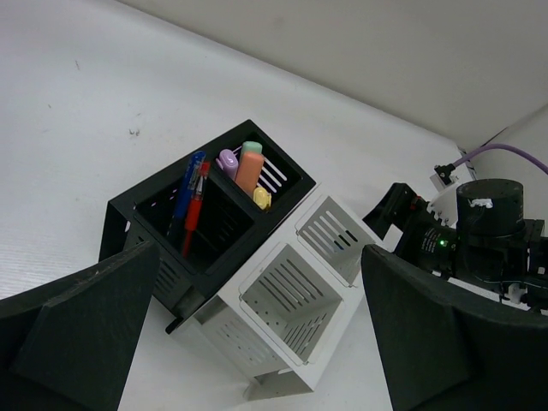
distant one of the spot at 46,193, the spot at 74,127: spot at 74,127
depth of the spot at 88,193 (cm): 38.2
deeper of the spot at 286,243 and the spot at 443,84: spot at 443,84
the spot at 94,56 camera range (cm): 49.0
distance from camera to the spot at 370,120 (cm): 76.8
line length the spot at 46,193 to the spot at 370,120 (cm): 65.3
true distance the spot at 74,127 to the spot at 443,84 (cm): 76.8
